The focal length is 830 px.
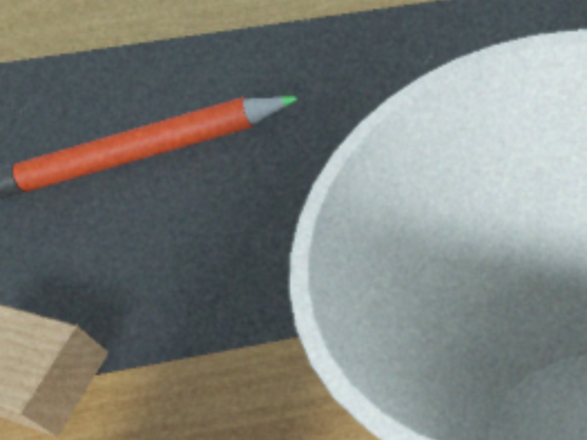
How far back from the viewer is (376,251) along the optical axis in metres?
0.16

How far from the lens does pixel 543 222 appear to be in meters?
0.17

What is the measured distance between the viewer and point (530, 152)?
0.16m

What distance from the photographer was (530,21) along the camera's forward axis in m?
0.30

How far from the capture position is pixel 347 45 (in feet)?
1.07

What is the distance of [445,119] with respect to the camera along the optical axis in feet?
0.51

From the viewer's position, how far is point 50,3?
5.852 feet

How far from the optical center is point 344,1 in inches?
57.29
